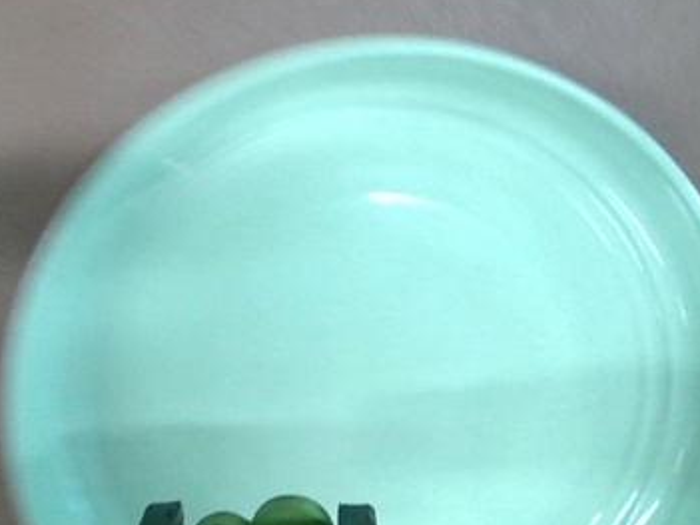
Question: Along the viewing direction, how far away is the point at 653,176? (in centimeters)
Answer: 19.9 centimeters

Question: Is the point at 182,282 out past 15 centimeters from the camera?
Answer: Yes

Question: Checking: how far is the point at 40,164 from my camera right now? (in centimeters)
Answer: 20.7 centimeters

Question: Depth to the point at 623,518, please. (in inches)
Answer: 9.0 inches

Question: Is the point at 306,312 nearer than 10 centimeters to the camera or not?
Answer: No

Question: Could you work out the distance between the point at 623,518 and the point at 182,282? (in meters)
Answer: 0.145 meters

